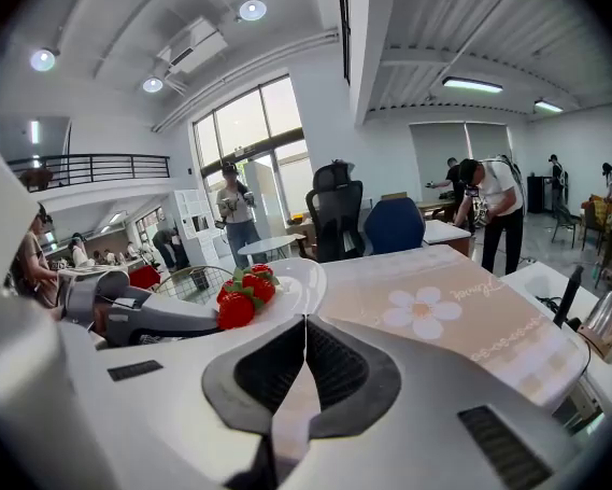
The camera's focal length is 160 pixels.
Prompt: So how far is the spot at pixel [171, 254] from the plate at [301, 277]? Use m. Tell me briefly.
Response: About 5.12 m, straight-line.

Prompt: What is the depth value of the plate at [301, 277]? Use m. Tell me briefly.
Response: About 0.18 m from the camera.

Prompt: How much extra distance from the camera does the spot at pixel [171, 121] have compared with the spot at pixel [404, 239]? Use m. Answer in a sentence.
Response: It's 2.51 m farther away.

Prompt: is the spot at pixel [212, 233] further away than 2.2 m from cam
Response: yep

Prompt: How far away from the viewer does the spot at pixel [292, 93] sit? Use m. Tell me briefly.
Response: Roughly 3.35 m from the viewpoint.

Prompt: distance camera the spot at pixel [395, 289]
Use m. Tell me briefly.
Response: Roughly 0.43 m from the viewpoint.

